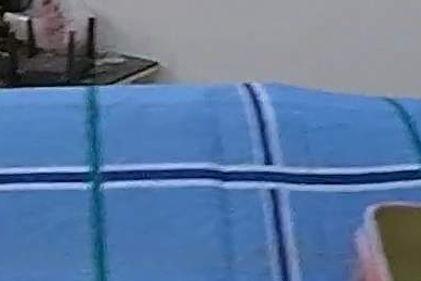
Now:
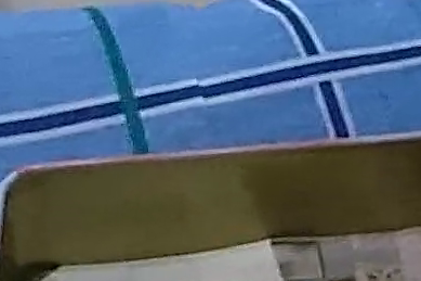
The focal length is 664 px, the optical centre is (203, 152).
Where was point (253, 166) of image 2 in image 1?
out of view
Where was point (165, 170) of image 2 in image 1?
out of view
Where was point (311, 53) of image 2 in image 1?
out of view
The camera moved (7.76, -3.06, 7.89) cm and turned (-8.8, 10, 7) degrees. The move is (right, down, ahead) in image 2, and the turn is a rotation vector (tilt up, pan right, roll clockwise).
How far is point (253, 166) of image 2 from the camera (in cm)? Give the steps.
Match in image 1: out of view, so can't triangulate
Depth ≈ 20.8 cm
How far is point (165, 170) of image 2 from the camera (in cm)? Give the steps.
Match in image 1: out of view, so can't triangulate
Depth ≈ 20.1 cm
